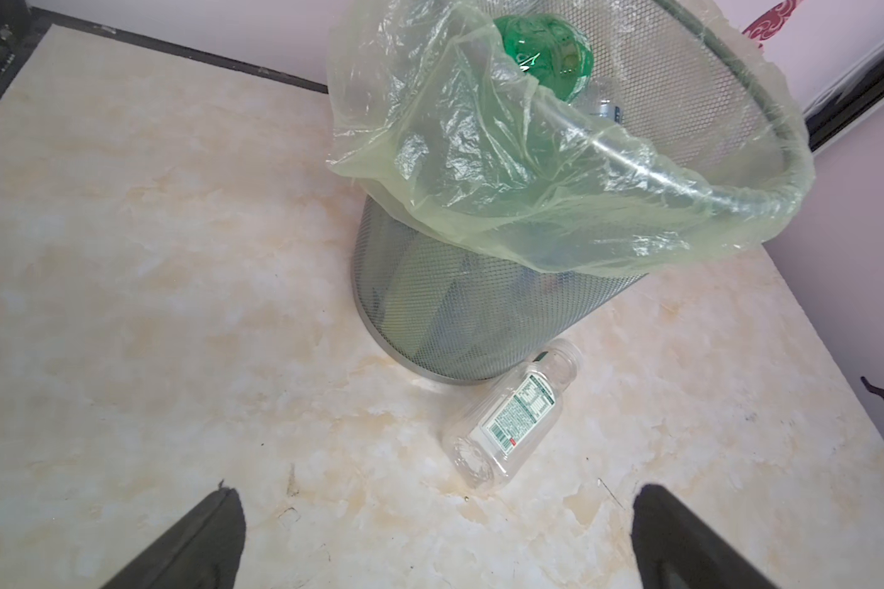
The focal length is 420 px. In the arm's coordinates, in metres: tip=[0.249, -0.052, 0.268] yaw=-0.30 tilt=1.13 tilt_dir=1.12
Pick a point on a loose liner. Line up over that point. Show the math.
Loose liner: at (476, 176)
Going straight down, the gripper lands at: (313, 581)
Error right in the image ≈ 0.022 m
Error up in the image ≈ 0.120 m
Image right, in the arm's axes = (cos(yaw), sin(yaw)) = (cos(-0.30), sin(-0.30)) = (0.955, -0.296)
Image up, in the arm's axes = (-sin(yaw), cos(yaw)) = (0.296, 0.955)
Move = error right · image right + error up · image up = 0.022 · (0.955, -0.296) + 0.120 · (0.296, 0.955) = (0.057, 0.108) m
New position = tip + move = (0.249, -0.052) + (0.057, 0.108) = (0.306, 0.056) m
Length of the move = √(0.057² + 0.108²) = 0.122 m
Lined up before moving (within 0.02 m)? 0.122 ≥ 0.02, so no
